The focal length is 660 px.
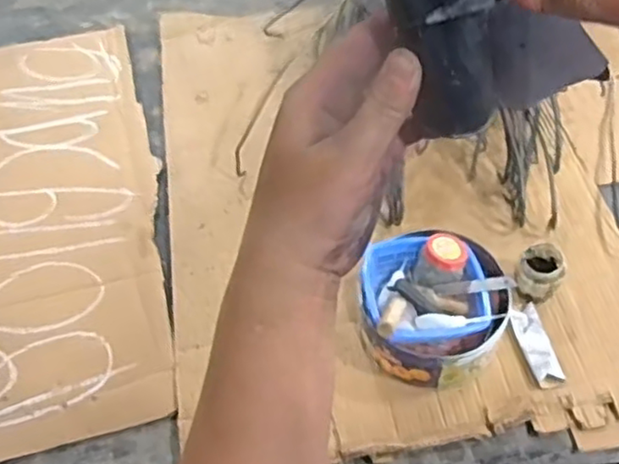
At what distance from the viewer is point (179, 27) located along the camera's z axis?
1258mm

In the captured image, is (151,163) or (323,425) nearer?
(323,425)

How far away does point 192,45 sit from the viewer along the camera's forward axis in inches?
48.06

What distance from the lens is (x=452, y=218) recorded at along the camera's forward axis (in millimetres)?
970

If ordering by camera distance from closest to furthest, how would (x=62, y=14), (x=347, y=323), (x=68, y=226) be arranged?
(x=347, y=323) < (x=68, y=226) < (x=62, y=14)

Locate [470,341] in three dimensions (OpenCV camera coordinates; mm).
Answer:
(206, 140, 828)

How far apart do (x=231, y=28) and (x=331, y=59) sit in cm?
102.6

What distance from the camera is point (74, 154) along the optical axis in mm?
1065

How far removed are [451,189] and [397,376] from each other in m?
0.333

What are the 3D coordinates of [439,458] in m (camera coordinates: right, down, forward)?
(0.155, 0.271, 0.776)

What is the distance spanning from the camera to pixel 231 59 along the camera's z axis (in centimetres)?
120.3

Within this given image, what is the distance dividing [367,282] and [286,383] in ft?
1.697

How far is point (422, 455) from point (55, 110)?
0.819 metres

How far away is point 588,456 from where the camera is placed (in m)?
0.784

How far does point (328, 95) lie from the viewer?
29.5 centimetres

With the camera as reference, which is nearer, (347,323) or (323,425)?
(323,425)

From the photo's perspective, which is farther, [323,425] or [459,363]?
[459,363]

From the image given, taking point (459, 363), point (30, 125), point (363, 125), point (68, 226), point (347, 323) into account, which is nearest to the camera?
point (363, 125)

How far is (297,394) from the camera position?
306 mm

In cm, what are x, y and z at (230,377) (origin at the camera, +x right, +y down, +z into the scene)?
(-3.5, 6.6, 29.9)

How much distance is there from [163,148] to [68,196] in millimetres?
164

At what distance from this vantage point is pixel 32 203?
1.007 m

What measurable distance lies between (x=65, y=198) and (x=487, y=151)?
0.657 metres
